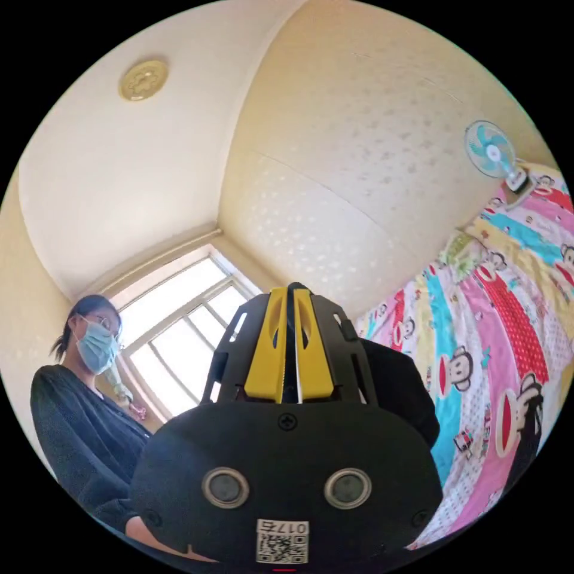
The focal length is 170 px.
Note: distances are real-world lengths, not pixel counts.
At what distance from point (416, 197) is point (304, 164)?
100.3cm

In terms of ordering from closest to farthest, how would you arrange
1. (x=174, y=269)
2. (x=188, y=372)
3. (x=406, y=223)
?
(x=406, y=223) < (x=188, y=372) < (x=174, y=269)

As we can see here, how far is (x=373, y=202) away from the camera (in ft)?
3.64

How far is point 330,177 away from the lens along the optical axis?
1.21 metres

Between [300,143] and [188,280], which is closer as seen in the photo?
[300,143]

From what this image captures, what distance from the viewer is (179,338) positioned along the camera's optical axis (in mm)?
1669

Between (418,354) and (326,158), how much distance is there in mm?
1554

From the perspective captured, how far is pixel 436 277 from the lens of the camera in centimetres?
88.6

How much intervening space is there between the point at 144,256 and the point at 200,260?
0.86 meters

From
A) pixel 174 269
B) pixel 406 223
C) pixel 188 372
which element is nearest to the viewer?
pixel 406 223

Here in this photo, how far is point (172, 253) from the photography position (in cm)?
203.3

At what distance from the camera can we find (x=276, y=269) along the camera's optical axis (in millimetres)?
2245

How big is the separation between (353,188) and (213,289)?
2.02 metres

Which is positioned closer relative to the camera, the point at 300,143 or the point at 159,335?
the point at 300,143

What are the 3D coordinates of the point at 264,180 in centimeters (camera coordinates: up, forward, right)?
(127.1, 161.6, -25.0)

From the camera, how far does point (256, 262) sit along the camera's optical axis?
2423 millimetres

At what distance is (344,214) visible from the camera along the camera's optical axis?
52.33 inches

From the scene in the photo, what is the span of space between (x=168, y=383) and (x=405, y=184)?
9.022 feet

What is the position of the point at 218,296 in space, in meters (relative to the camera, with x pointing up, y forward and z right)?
(-0.029, 2.209, -0.949)

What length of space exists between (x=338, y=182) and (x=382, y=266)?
0.83 metres

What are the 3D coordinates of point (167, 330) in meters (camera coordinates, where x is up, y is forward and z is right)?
(-0.434, 1.663, -1.412)

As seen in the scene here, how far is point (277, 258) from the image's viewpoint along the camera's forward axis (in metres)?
2.12

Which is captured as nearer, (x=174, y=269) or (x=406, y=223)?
(x=406, y=223)
